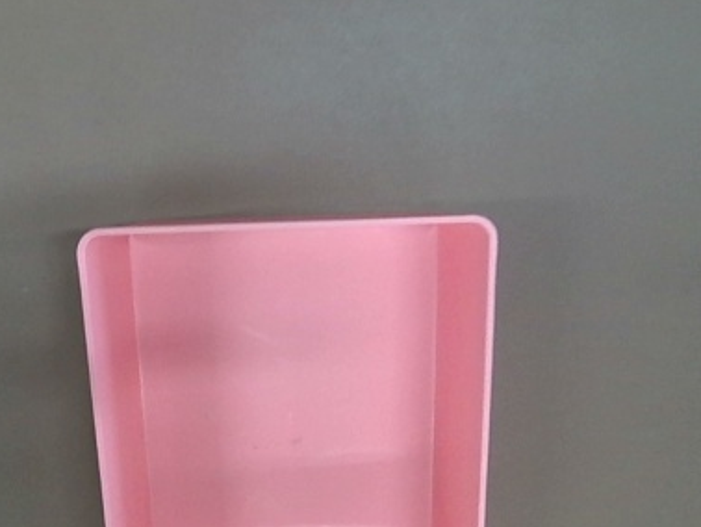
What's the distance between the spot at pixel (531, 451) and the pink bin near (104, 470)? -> Roughly 0.321 m.
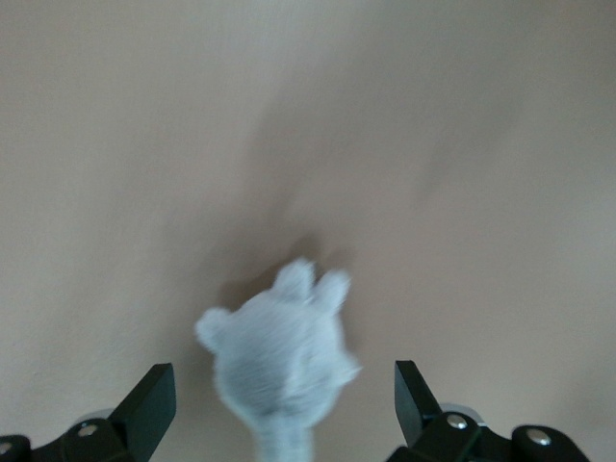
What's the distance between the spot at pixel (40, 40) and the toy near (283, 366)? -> Roughly 0.231 m.
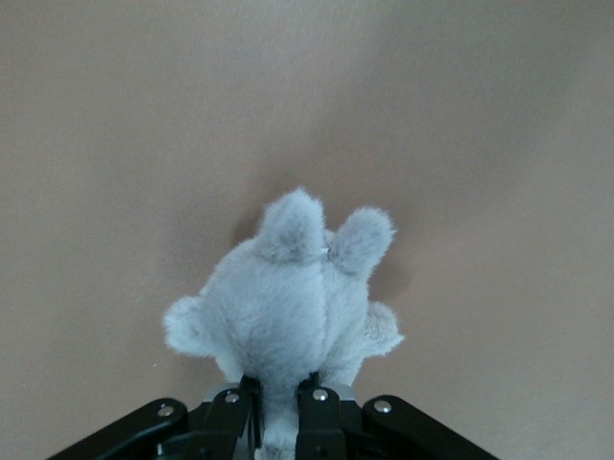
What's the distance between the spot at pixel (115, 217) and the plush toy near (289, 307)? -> Roughly 0.125 m.
